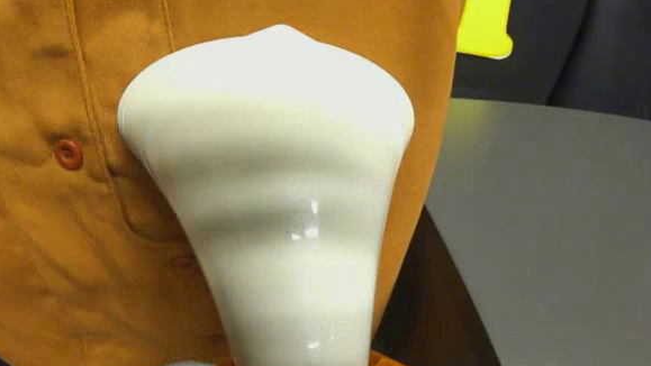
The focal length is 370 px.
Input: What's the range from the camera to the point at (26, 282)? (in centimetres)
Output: Roughly 14.6 centimetres.
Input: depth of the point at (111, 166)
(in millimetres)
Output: Roughly 128 millimetres.
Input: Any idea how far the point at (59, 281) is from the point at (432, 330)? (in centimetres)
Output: Roughly 20.3 centimetres.
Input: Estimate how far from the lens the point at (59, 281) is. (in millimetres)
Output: Roughly 150 millimetres.
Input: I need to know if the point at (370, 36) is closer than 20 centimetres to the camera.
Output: Yep.
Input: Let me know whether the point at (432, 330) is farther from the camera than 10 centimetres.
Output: Yep.
